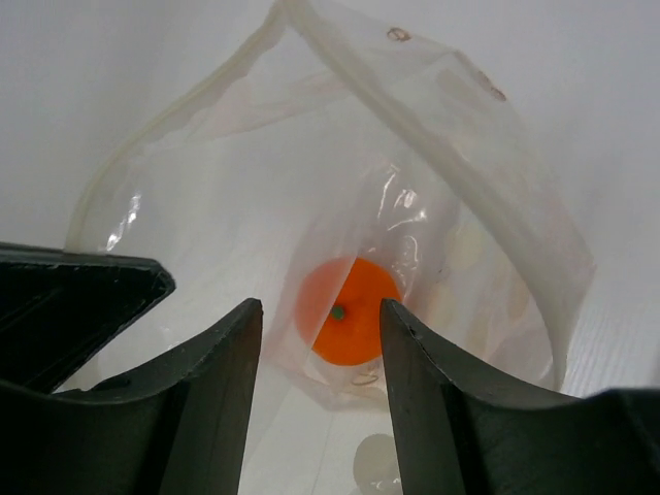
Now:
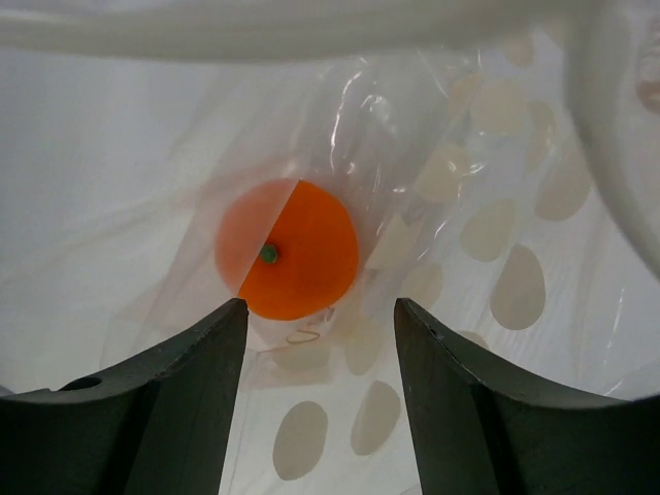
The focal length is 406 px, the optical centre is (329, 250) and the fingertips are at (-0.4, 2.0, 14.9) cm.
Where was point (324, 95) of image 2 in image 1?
[370, 192]
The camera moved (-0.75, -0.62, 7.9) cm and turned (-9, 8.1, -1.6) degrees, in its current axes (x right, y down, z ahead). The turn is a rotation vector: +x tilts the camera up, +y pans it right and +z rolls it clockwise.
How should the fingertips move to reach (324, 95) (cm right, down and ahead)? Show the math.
Match in image 1: (370, 192)
Lens distortion: small
Corrected for the turn = (370, 192) rotated by (9, -8.1, 1.6) degrees = (315, 126)
Disparity in y = 126 - 95 = 31 px
Pixels from centre = 126 - 250 = -124 px
Depth = (focal length × move down - pixels from centre × move ahead) / disparity = (406 × (-0.62) - (-124) × 7.9) / 31 = (-251.72 - (-979.6)) / 31 = 727.88 / 31 = 23.5 cm
Right of the camera = (x - centre x) × depth / focal length = (324 - 329) × 23.5 / 406 = -0.3 cm
Down from the camera = (y - centre y) × depth / focal length = (95 - 250) × 23.5 / 406 = -9.0 cm
Offset = (right, down, depth) - fingertips = (-0.3, -9.0, 23.5) - (-0.4, 2.0, 14.9) = (0.1, -11.0, 8.6) cm
If I closed now, would that point be between the fingertips? no
